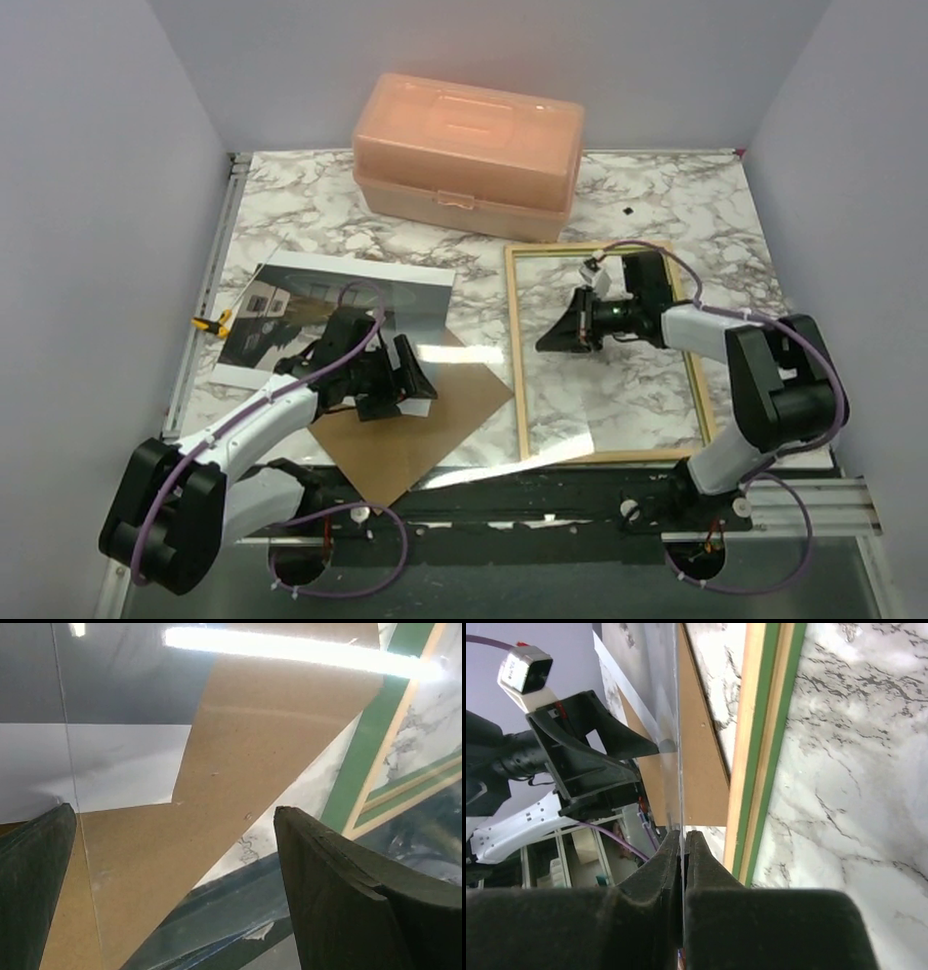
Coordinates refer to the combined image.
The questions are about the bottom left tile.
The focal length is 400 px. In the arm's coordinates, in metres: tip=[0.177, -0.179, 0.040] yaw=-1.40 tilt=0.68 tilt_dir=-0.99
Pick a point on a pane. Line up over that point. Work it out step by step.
Pane: pixel (170, 927)
Where the gripper would land: (140, 782)
Error right in the picture ≈ 0.016 m
Error up in the picture ≈ -0.132 m
Picture right, in the arm's axes = (cos(yaw), sin(yaw)) = (cos(-1.40), sin(-1.40)) = (0.170, -0.985)
Picture up, in the arm's axes = (-sin(yaw), cos(yaw)) = (0.985, 0.170)
Move = error right × picture right + error up × picture up = 0.016 × (0.170, -0.985) + (-0.132) × (0.985, 0.170) = (-0.127, -0.038) m
New position = tip + move = (0.177, -0.179) + (-0.127, -0.038) = (0.050, -0.217) m
Distance to move = √((-0.127)² + (-0.038)²) = 0.133 m
Lined up already (within 0.02 m)? 0.133 ≥ 0.02, so no
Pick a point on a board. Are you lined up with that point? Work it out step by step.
Board: pixel (292, 720)
Where the gripper would land: (140, 782)
Error right in the picture ≈ 0.090 m
Error up in the picture ≈ 0.000 m
Picture right, in the arm's axes = (cos(yaw), sin(yaw)) = (cos(-1.40), sin(-1.40)) = (0.170, -0.985)
Picture up, in the arm's axes = (-sin(yaw), cos(yaw)) = (0.985, 0.170)
Move = error right × picture right + error up × picture up = 0.090 × (0.170, -0.985) + 0.000 × (0.985, 0.170) = (0.015, -0.089) m
New position = tip + move = (0.177, -0.179) + (0.015, -0.089) = (0.192, -0.268) m
Distance to move = √(0.015² + (-0.089)²) = 0.090 m
Lined up (within 0.02 m)? 0.090 ≥ 0.02, so no
